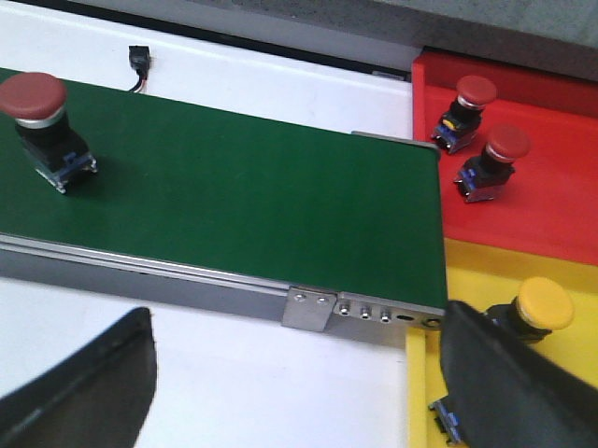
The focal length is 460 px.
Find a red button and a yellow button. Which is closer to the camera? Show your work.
Red button: at (30, 95), depth ~ 27.7 cm
Yellow button: at (545, 305), depth ~ 31.2 cm
Comparison: 27.7 < 31.2
Closer: red button
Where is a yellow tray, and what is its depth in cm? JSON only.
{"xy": [484, 274], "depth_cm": 40.7}
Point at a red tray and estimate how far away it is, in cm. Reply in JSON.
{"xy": [545, 214], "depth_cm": 45.2}
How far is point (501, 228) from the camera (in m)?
0.436
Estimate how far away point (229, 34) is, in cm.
54.3
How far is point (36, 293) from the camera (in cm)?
35.5
